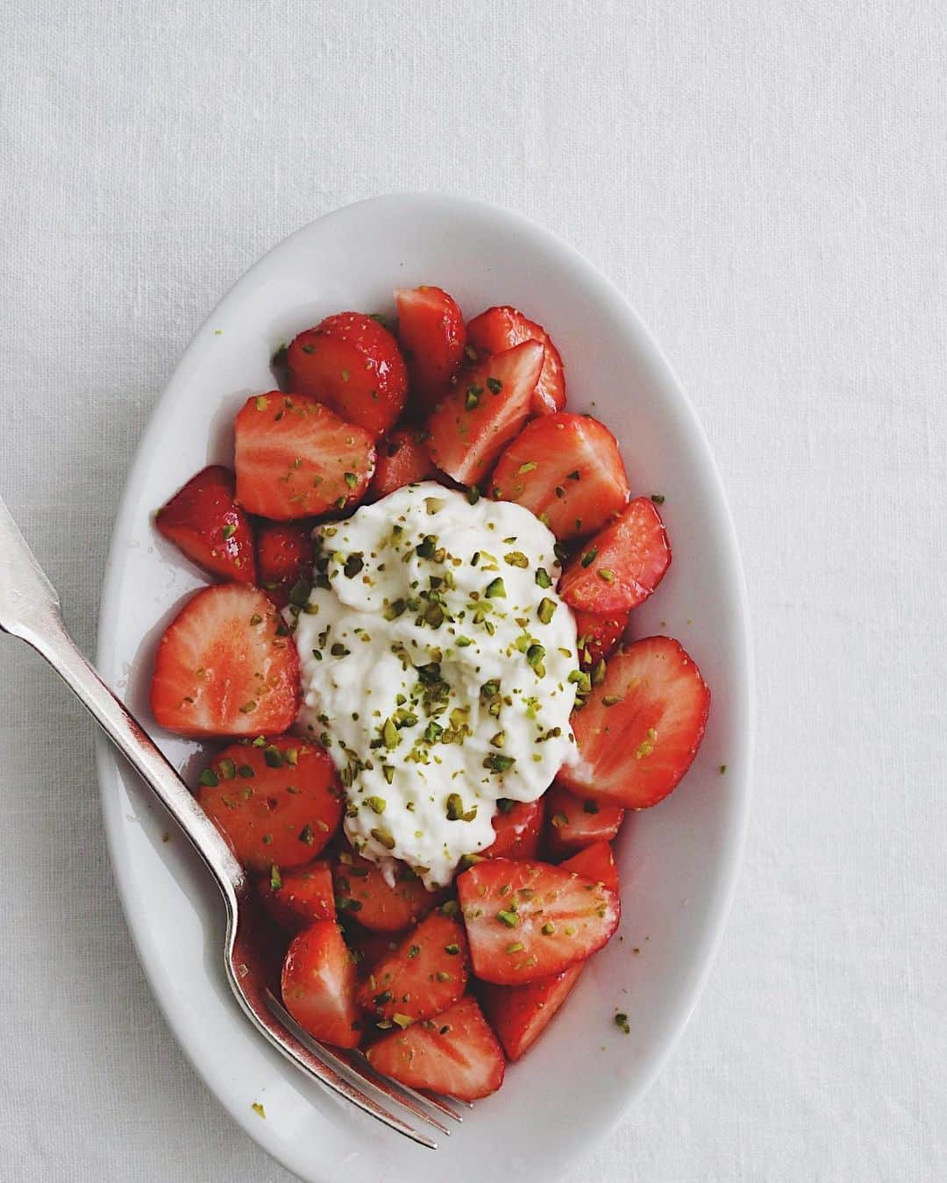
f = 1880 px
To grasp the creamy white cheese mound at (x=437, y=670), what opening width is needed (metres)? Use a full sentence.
For the creamy white cheese mound at (x=437, y=670), the width is 0.051m.
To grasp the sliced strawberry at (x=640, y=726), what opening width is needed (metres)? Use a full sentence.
For the sliced strawberry at (x=640, y=726), the width is 0.023m.
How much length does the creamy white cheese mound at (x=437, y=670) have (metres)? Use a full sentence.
Judging from the image, the creamy white cheese mound at (x=437, y=670) is about 0.075m long.
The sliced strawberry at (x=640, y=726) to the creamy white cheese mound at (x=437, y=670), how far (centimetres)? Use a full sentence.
The distance from the sliced strawberry at (x=640, y=726) to the creamy white cheese mound at (x=437, y=670) is 3.9cm.
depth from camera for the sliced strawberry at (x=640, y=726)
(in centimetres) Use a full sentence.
Along the camera's viewing axis, the sliced strawberry at (x=640, y=726) is 35.2cm out.
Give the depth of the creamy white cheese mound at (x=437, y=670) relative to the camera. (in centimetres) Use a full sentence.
Looking through the camera, the creamy white cheese mound at (x=437, y=670) is about 35.1cm away.
